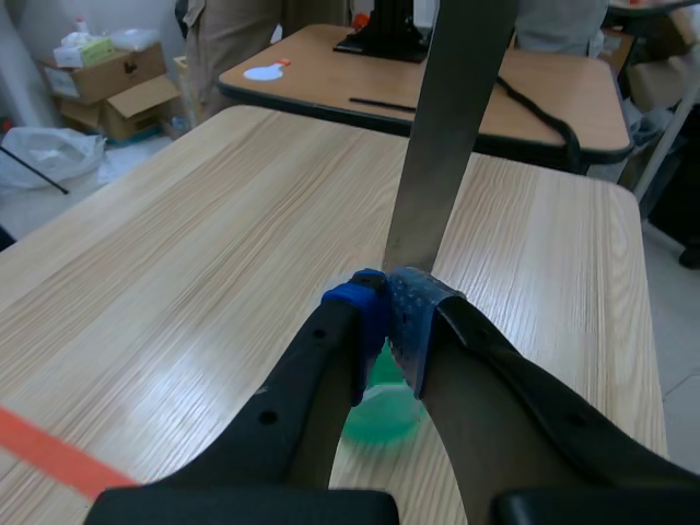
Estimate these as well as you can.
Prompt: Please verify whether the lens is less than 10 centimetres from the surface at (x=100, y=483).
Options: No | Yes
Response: No

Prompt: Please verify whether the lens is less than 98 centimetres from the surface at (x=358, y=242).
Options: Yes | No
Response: Yes

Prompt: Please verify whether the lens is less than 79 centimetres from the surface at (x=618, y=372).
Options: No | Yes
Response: Yes

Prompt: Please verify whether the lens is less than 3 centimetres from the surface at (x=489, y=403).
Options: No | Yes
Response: No

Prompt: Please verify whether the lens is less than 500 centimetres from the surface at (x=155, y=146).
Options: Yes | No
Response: Yes

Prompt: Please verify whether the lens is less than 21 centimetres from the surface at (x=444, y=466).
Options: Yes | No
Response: No

